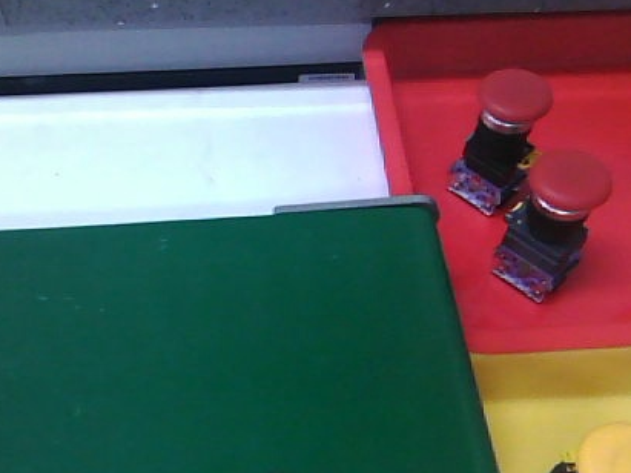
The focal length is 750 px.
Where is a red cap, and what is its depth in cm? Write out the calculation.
Location: (516, 97)
Endpoints: (479, 96), (551, 96)
Apparent span = 551 - 479 = 72 px
Physical span ~ 3.6 cm
Depth = focal length * physical span / apparent span = 750 * 3.6 / 72 = 37.5 cm
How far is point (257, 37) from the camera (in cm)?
48.5
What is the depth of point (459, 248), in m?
0.43
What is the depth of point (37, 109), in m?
0.50
